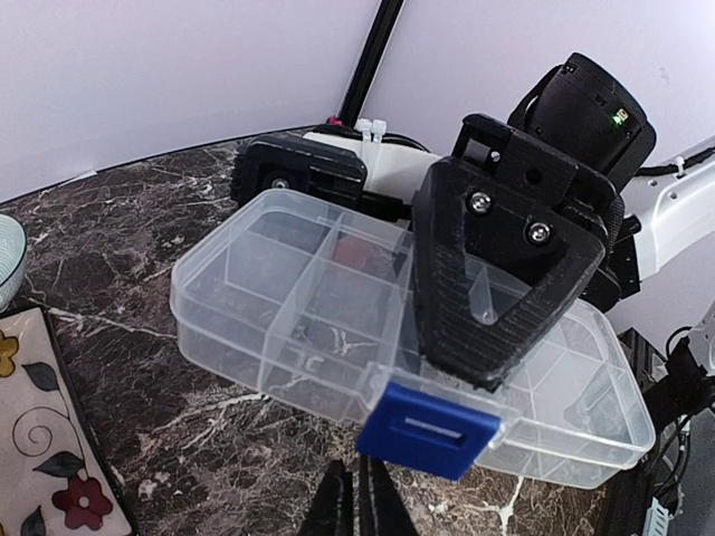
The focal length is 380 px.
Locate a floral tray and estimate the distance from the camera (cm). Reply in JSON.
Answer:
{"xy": [45, 448], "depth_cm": 18.7}

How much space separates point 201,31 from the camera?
429 millimetres

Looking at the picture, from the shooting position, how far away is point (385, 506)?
6.7 centimetres

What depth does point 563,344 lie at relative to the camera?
10.0cm

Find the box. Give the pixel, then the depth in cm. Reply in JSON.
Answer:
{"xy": [279, 302], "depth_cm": 8.8}

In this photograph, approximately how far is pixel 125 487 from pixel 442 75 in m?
0.77

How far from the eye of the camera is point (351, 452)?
0.925ft

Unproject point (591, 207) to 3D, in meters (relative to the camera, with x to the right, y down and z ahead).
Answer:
(0.093, -0.024, 0.125)

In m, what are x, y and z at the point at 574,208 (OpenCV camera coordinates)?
(0.082, -0.022, 0.121)

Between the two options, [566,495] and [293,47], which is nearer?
[566,495]

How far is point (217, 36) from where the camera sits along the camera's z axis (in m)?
0.45

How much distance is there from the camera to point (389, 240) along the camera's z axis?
0.391 feet

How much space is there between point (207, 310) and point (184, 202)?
40.2 cm

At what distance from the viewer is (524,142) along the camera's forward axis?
120 mm

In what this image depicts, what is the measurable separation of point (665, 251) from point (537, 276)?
17.1 centimetres

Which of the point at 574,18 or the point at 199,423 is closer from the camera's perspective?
the point at 199,423

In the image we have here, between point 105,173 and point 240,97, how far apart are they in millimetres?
255

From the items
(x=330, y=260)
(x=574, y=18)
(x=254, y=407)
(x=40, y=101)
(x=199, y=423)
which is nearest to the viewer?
(x=330, y=260)

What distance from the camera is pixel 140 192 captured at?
41.8 cm
